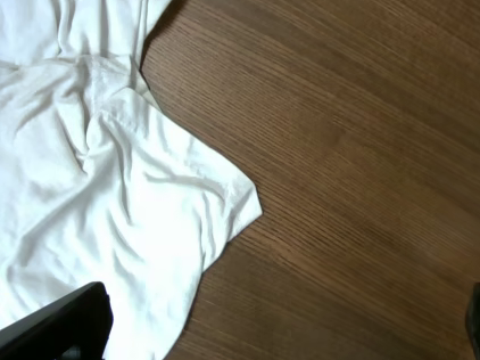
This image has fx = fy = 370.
The TCP must translate sideways to align with the large white shirt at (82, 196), by 12.3 centimeters left.
Counting only the direction the gripper points, the large white shirt is ahead of the jaw tips by 11.6 centimeters.
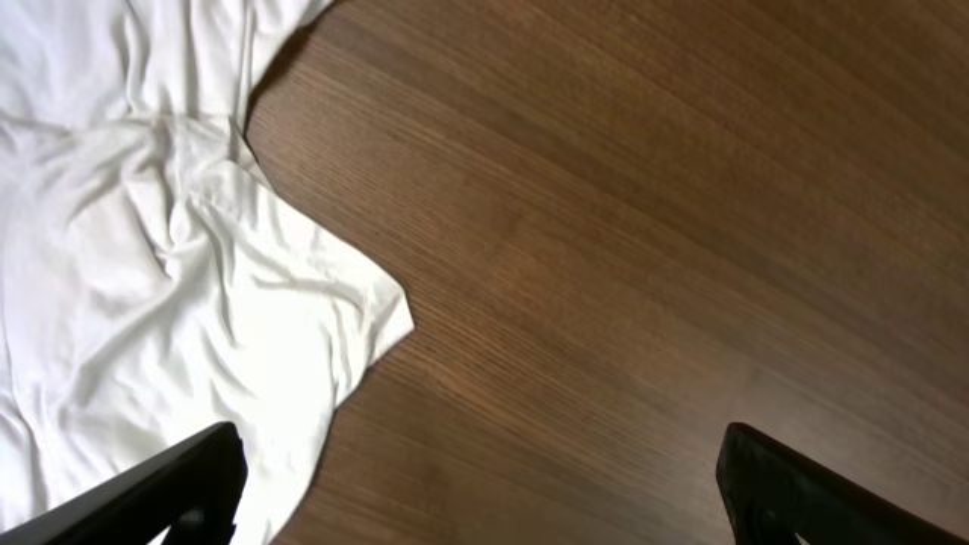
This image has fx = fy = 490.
The TCP must translate sideways to align with the large white shirt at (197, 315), by 12.8 centimeters left.
Counting only the direction the gripper points, the large white shirt is ahead of the jaw tips by 11.7 centimeters.
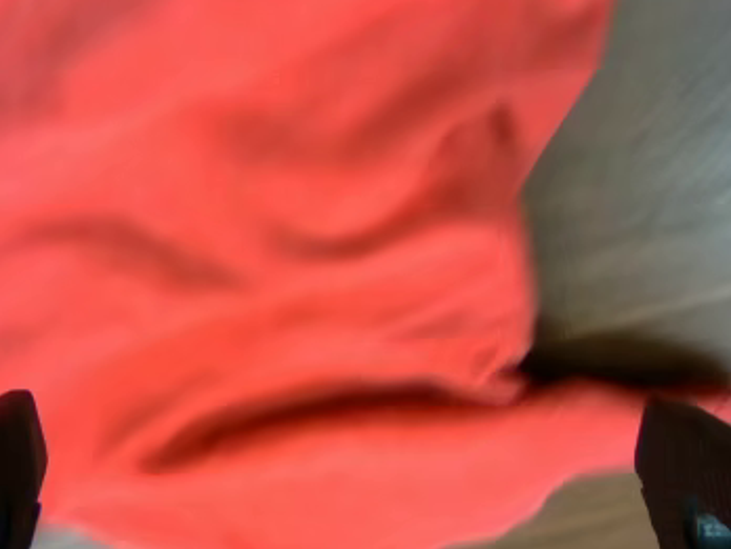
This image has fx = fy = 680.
The TCP must translate sideways to align with the red T-shirt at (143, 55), by 5.4 centimeters left.
Counting only the direction the gripper points, the red T-shirt is ahead of the jaw tips by 9.8 centimeters.
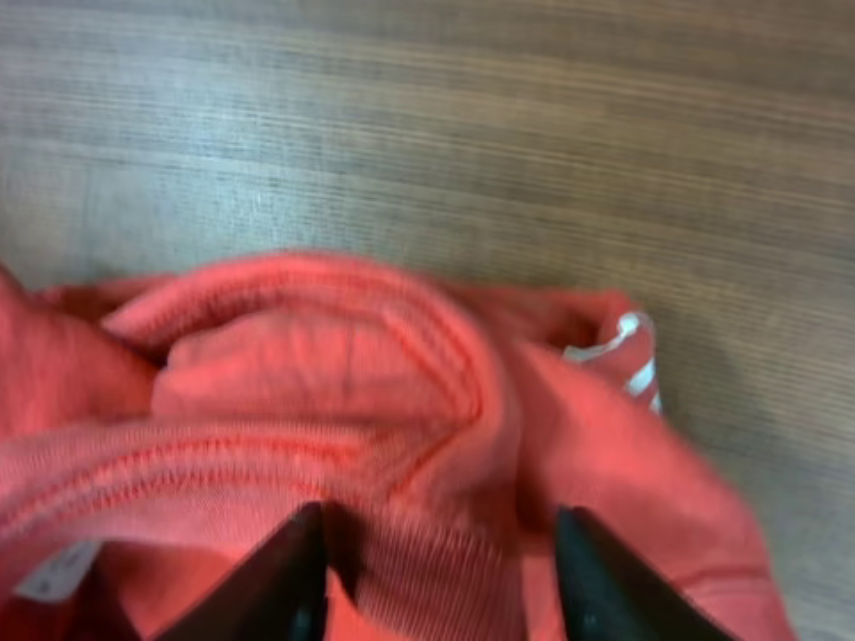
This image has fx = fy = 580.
The TCP must translate sideways to align with the red garment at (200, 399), by 5.3 centimeters left.
Counting only the direction the gripper points, the red garment is ahead of the jaw tips by 3.0 centimeters.
